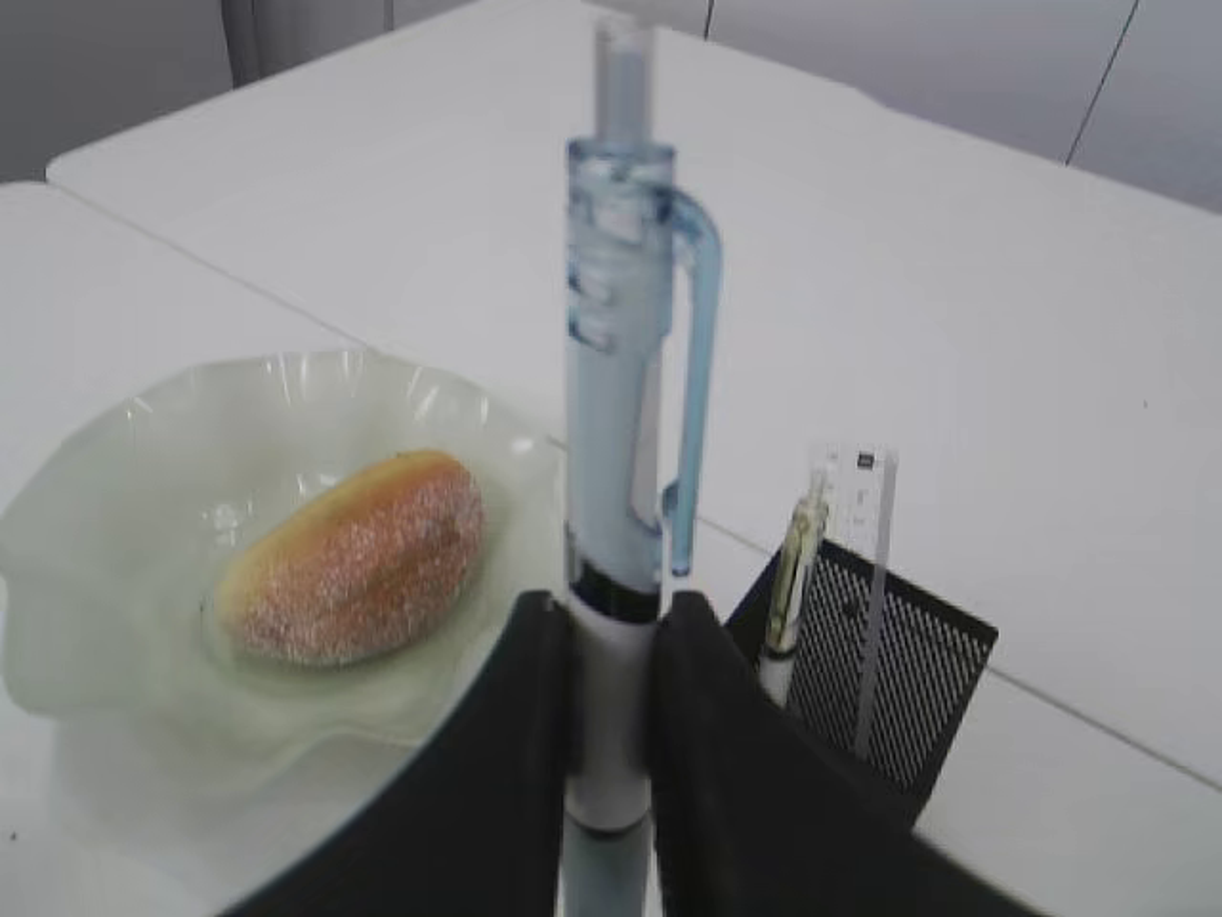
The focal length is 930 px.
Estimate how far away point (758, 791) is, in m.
0.075
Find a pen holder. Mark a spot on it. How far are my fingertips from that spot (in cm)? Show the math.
Where the fingertips would meet: at (605, 618), depth ≈ 12.1 cm
Pen holder: at (936, 648), depth ≈ 30.9 cm
Forward = object depth − fingertip depth = 30.9 − 12.1 = 18.8 cm
Right of the fingertips ≈ 10.7 cm
Down from the fingertips ≈ 4.9 cm
Distance = √(forward² + right² + down²) = √(18.8² + 10.7² + 4.9²) = 22.2 cm
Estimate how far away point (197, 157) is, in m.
0.717
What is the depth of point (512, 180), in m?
0.728
